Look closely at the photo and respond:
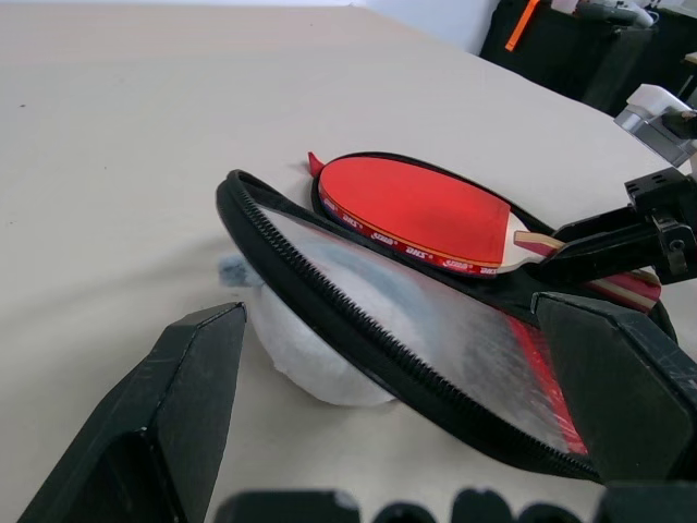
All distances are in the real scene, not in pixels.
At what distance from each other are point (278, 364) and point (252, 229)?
65 mm

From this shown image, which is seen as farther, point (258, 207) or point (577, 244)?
point (577, 244)

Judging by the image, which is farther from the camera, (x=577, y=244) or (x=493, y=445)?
(x=577, y=244)

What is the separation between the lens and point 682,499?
0.151ft

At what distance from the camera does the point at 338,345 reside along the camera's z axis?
0.092m

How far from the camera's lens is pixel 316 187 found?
0.985 ft

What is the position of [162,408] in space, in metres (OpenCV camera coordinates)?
(-0.027, 0.021, 0.062)

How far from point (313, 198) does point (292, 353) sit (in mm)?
169

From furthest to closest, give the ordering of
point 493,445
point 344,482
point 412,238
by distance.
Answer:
point 412,238 > point 344,482 > point 493,445

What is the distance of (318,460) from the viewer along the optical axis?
6.51 inches

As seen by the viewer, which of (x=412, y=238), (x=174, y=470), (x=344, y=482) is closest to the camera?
(x=174, y=470)

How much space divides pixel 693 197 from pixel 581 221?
0.246 ft

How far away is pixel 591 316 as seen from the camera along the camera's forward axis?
0.268 feet

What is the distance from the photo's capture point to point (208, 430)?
7.8cm

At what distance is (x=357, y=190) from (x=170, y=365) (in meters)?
0.235

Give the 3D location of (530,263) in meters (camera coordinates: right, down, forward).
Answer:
(0.121, 0.000, 0.284)

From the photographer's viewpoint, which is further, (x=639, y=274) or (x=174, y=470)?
(x=639, y=274)

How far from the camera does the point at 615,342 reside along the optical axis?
0.242ft

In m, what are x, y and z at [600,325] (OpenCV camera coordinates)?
(0.047, 0.011, 0.078)

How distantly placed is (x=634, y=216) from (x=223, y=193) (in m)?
0.256

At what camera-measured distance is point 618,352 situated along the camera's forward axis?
0.073 metres

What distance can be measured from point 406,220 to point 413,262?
33 millimetres

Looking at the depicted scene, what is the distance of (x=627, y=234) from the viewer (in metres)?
0.242
